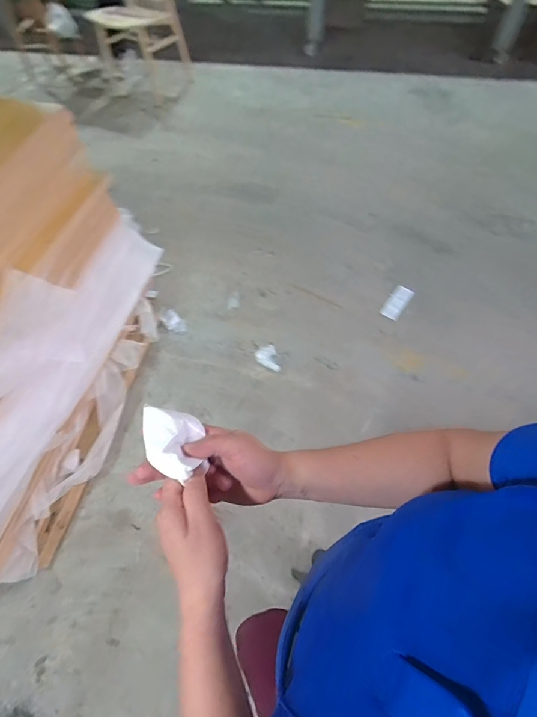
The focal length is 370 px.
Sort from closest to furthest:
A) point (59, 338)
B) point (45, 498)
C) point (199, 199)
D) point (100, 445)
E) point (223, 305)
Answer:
point (59, 338) → point (45, 498) → point (100, 445) → point (223, 305) → point (199, 199)

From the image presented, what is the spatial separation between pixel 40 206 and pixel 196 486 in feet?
3.320

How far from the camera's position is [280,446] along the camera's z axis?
150.1cm

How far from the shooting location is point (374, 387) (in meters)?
1.536

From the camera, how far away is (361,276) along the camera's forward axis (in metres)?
1.837

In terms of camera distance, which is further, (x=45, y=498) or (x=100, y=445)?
(x=100, y=445)

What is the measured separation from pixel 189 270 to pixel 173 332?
39.2 cm

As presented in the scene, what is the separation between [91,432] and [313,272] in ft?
3.944

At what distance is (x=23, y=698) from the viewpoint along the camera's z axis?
108.1cm

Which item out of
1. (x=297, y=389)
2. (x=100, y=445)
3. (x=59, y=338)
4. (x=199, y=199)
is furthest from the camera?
(x=199, y=199)

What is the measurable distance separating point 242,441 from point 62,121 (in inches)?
45.35

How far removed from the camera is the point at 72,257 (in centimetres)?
110.1

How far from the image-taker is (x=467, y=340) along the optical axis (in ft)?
5.235

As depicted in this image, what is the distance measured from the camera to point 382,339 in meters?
1.619

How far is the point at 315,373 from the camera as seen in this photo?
5.179ft

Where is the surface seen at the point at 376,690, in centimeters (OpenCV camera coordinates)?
(6.0, 18.3, 20.5)

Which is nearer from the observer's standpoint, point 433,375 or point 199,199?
point 433,375

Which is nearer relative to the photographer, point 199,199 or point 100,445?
point 100,445

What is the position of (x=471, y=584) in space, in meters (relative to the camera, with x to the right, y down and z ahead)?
(0.118, 0.131, 0.215)

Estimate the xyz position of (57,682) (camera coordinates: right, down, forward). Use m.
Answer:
(-0.613, 0.939, 1.075)

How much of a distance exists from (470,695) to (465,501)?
125 mm

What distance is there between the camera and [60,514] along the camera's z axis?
4.043 feet

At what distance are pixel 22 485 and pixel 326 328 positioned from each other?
1.252 m
